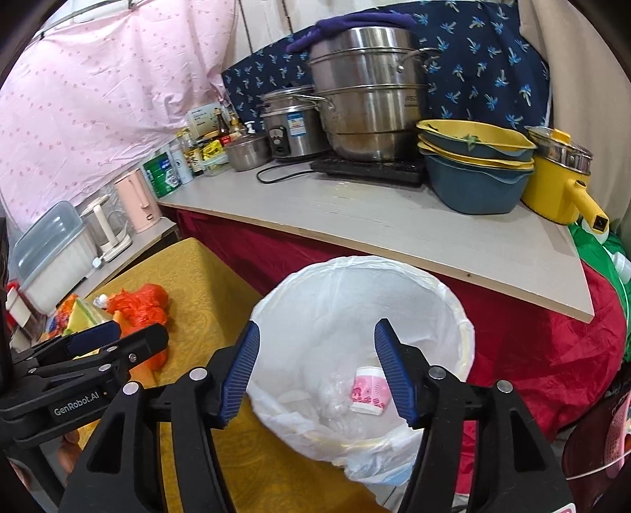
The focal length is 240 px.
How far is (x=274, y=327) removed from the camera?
0.302 m

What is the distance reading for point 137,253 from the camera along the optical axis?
0.663 m

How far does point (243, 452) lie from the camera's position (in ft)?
0.580

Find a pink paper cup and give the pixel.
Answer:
[369,395]

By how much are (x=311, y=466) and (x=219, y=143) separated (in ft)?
3.953

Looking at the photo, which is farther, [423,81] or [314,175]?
[314,175]

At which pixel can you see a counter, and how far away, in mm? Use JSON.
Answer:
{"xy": [355, 221], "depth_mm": 400}

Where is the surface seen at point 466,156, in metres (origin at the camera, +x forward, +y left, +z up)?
(0.284, -0.220, 0.160)

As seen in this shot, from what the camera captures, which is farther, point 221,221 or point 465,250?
point 221,221

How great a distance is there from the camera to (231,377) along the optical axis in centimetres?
7.8

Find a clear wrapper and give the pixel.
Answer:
(336, 399)

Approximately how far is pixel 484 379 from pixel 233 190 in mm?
876

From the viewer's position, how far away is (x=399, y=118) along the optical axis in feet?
1.376

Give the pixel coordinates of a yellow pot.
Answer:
[552, 186]

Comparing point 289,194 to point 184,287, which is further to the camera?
point 289,194

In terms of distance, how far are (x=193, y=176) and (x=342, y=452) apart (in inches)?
47.24

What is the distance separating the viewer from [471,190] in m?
0.322

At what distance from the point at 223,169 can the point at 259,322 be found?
2.819 ft

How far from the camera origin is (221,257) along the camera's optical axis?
3.101 feet

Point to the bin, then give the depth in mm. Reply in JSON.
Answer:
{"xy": [461, 315], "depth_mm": 232}

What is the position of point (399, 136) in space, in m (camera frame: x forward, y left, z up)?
(0.450, -0.177, 0.276)

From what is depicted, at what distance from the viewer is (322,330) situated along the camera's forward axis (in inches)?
15.38
